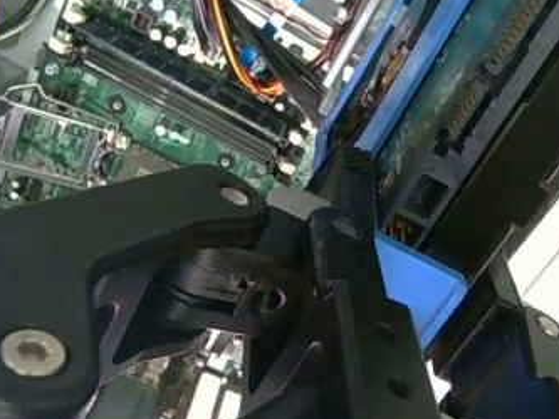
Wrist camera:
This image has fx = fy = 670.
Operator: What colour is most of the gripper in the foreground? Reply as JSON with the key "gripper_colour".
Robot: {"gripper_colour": "black"}
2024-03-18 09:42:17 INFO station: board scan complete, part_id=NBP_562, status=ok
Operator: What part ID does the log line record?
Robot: The log line records the part ID NBP_562.
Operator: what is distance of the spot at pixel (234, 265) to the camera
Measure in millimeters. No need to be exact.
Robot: Approximately 108mm.
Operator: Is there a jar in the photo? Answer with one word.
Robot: No
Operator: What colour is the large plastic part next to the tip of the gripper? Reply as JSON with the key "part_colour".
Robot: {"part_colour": "blue"}
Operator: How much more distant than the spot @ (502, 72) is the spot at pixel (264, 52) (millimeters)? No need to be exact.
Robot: Approximately 239mm.
